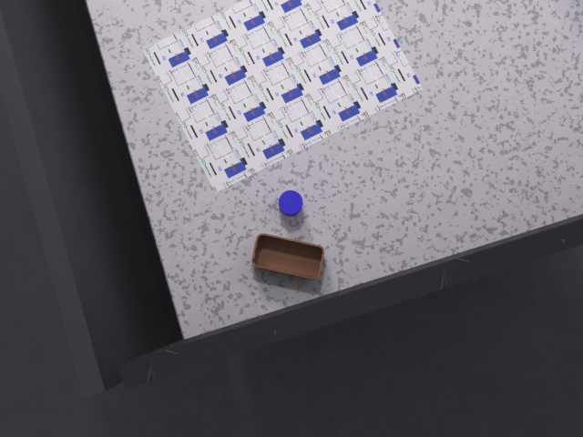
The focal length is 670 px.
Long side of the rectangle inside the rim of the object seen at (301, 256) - 0.080 m
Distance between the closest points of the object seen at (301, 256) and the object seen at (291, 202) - 0.029 m
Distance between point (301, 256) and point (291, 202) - 0.068 m
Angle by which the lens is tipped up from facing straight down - 7 deg
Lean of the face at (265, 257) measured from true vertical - 90 deg
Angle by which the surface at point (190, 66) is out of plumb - 90 deg
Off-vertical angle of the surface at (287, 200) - 90 deg
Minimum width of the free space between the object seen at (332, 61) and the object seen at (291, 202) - 0.041 m
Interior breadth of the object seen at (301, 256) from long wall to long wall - 0.038 m
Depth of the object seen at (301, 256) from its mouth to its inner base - 0.017 m
